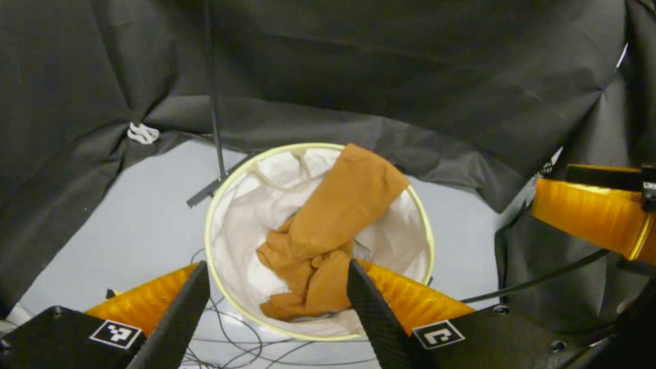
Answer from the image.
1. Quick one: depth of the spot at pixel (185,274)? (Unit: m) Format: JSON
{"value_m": 0.130}
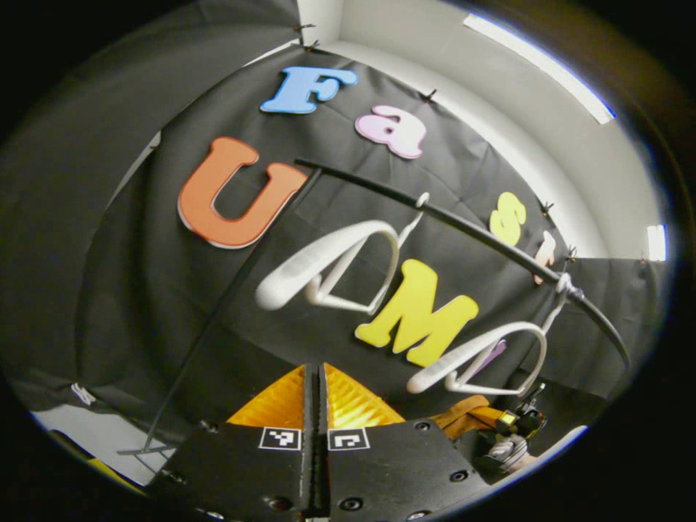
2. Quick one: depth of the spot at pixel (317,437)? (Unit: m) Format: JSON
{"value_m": 0.063}
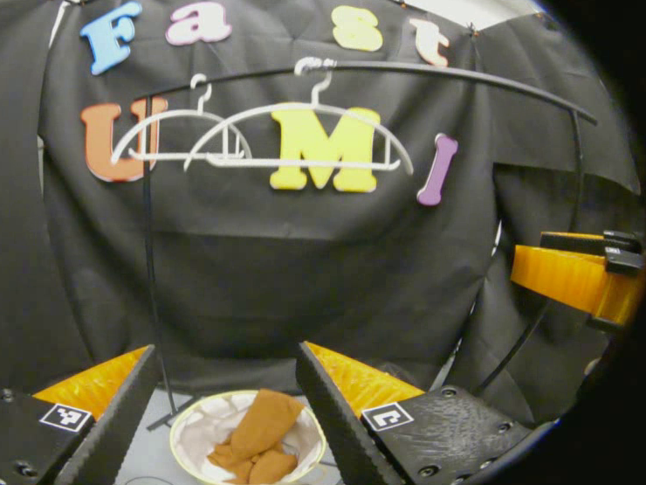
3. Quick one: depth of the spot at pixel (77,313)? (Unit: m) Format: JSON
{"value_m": 0.775}
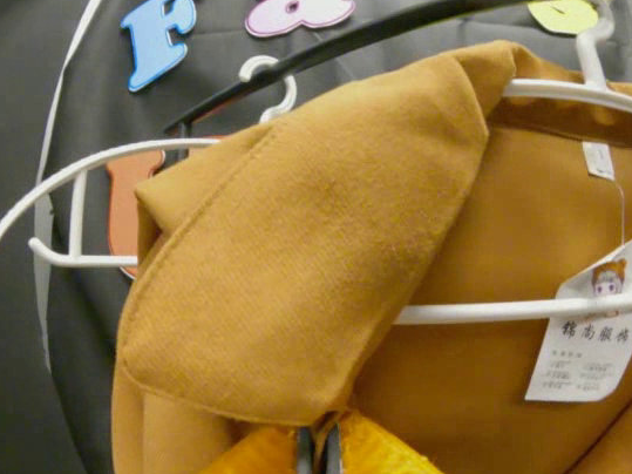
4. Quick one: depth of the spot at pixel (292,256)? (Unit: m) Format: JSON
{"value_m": 0.089}
